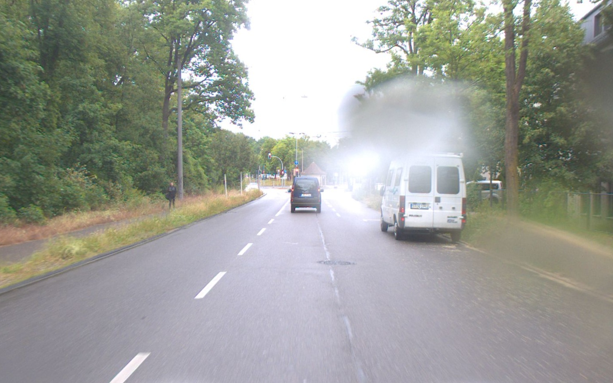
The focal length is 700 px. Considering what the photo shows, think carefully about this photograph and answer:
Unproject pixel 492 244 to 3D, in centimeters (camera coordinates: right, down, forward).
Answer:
(468, 128, 1740)

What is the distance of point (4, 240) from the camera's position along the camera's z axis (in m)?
20.9

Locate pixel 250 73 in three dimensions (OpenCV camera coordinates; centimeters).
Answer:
(-477, -953, 5883)

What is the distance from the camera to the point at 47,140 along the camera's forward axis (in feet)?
106

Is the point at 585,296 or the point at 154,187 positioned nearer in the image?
the point at 585,296

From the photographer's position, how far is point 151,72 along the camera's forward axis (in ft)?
188

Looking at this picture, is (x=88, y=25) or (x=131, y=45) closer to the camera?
(x=88, y=25)

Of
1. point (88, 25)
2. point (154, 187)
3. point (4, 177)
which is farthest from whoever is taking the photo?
point (154, 187)

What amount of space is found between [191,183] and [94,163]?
23.1 meters

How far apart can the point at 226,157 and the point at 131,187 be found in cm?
691

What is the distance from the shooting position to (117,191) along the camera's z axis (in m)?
40.9

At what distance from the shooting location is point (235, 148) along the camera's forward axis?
154 ft

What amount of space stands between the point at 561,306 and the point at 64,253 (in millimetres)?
11040

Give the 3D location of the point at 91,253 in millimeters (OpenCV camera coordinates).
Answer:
(-4981, 1369, 16227)

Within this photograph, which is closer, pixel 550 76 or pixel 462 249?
pixel 462 249

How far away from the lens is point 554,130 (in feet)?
94.0

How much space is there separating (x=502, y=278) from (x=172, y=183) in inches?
1780

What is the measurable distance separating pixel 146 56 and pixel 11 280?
48737 mm

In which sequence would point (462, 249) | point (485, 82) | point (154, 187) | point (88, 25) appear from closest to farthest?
point (462, 249) < point (485, 82) < point (88, 25) < point (154, 187)

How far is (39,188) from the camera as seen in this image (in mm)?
29566

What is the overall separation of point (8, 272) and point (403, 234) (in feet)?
36.5

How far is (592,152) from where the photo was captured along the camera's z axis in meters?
29.7

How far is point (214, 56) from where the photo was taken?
5262 centimetres
